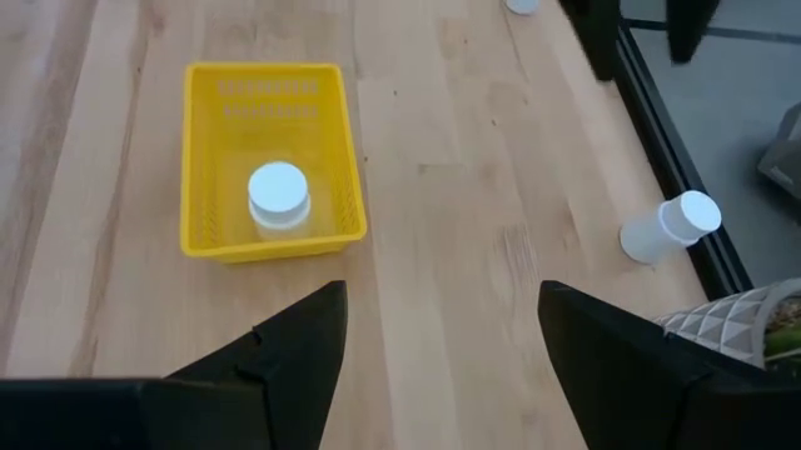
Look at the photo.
0.09 metres of clearance, enough for the bottle at [660, 233]? Answer in JSON.
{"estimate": true}

The white cap at [691, 218]: how wide? I need it in m. Answer in JSON.
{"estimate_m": 0.042}

